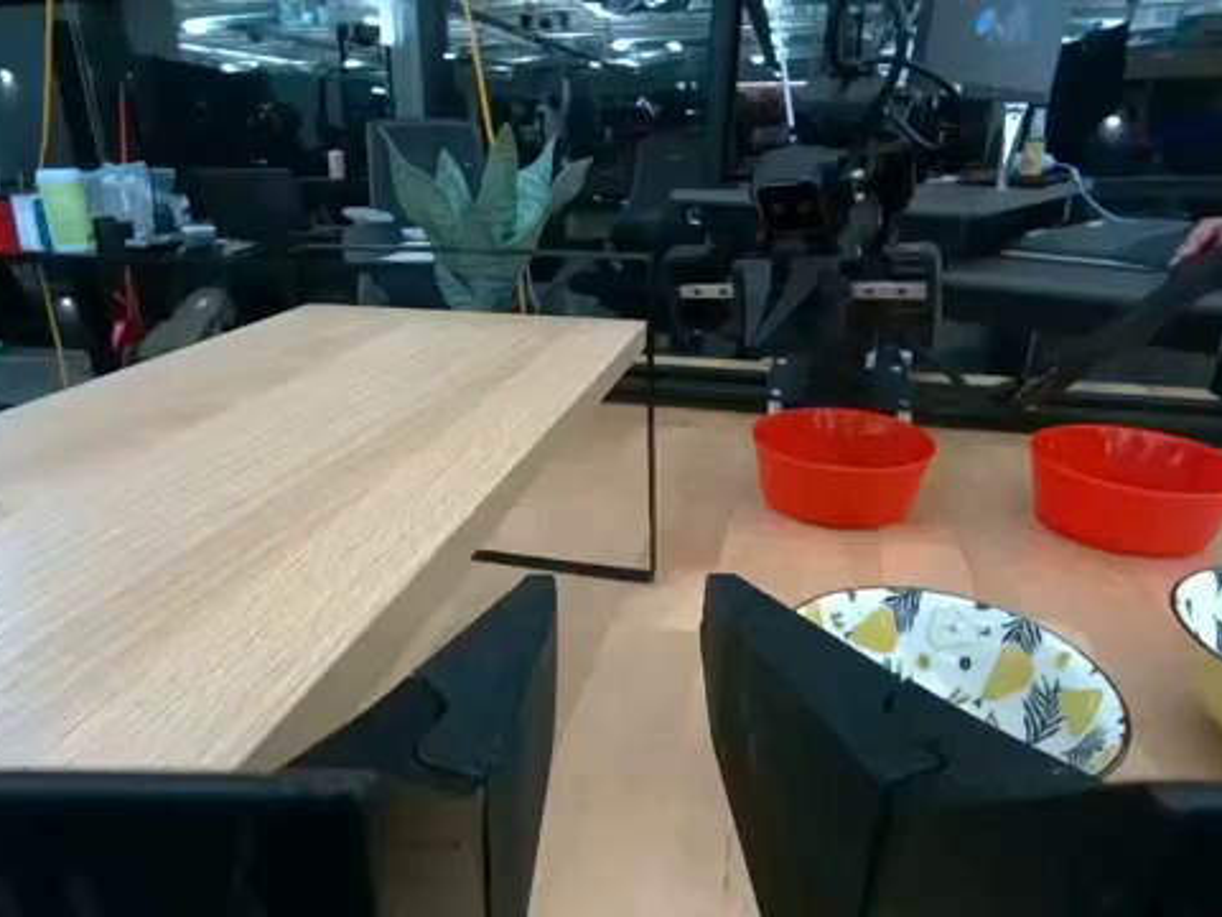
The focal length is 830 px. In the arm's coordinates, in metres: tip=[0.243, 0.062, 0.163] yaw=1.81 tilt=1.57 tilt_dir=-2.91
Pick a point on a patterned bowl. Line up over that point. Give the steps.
Patterned bowl: at (991, 661)
Spot straight below the gripper: (626, 846)
Error right in the image ≈ 0.169 m
Error up in the image ≈ 0.196 m
Image right, in the arm's axes = (cos(yaw), sin(yaw)) = (cos(1.81), sin(1.81)) = (-0.237, 0.972)
Image up, in the arm's axes = (-sin(yaw), cos(yaw)) = (-0.972, -0.237)
Move = error right · image right + error up · image up = 0.169 · (-0.237, 0.972) + 0.196 · (-0.972, -0.237) = (-0.231, 0.118) m
Target = tip + move = (0.243, 0.062) + (-0.231, 0.118) = (0.012, 0.180) m
Distance to move = √((-0.231)² + 0.118²) = 0.259 m
Already lined up (within 0.02 m)? 0.259 ≥ 0.02, so no
